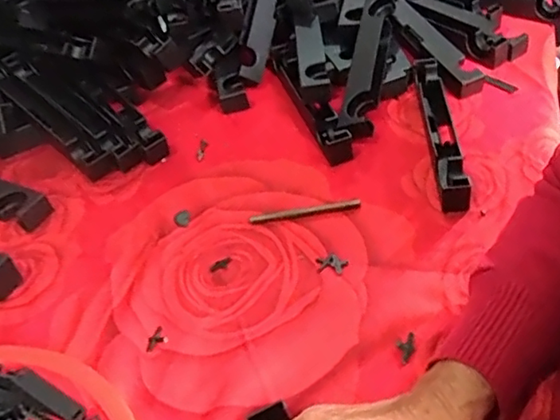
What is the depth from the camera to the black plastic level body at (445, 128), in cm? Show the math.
Opposite edges: (427, 59), (459, 212)
Physical size across the view ≈ 15.1 cm
Size in pixels = √((459 − 427)² + (212 − 59)²) = 156 px
Focal length ≈ 590 px
Distance = focal length × physical size ÷ size in pixels = 590 × 15.1 ÷ 156 = 57.1 cm
